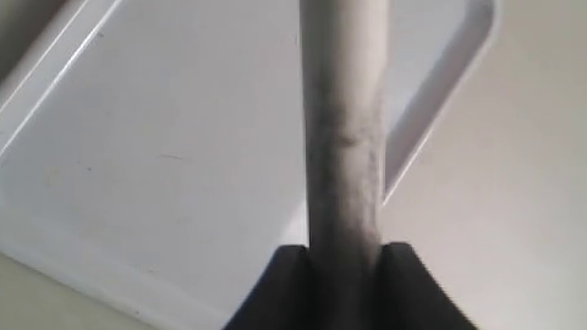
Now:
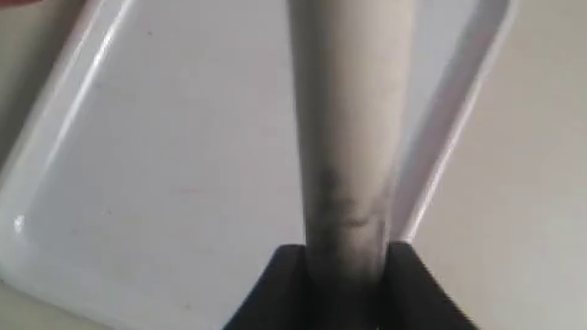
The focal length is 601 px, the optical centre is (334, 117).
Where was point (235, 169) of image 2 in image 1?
[226, 142]
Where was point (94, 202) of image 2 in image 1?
[78, 157]
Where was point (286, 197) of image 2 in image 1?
[270, 176]
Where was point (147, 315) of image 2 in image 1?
[116, 280]
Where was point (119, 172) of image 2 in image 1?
[109, 130]
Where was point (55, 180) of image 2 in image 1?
[40, 128]
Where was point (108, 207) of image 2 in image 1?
[92, 164]
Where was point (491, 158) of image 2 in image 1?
[450, 161]
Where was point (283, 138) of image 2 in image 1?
[276, 118]
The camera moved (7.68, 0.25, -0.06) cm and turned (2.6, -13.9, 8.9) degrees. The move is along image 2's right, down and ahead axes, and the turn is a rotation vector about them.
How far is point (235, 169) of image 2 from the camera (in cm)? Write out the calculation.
Match in image 1: (226, 142)
Lens distortion: small
With the camera's turn undone = (226, 142) rotated by (-2.6, 13.9, -8.9) degrees = (380, 174)
Shift in x = 380 - 235 = 145 px
Pixels from centre = 380 - 334 = 46 px
Depth = (focal length * move right - pixels from centre * move ahead) / shift = (601 * 7.68 - 46 * (-0.06)) / 145 = (4615.68 - (-2.76)) / 145 = 4618.44 / 145 = 31.9 cm
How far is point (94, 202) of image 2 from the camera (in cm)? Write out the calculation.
Match in image 1: (78, 157)
Lens distortion: small
With the camera's turn undone = (78, 157) rotated by (-2.6, 13.9, -8.9) degrees = (246, 207)
Shift in x = 246 - 94 = 152 px
Pixels from centre = 246 - 334 = -88 px
Depth = (focal length * move right - pixels from centre * move ahead) / shift = (601 * 7.68 - (-88) * (-0.06)) / 152 = (4615.68 - 5.28) / 152 = 4610.4 / 152 = 30.3 cm
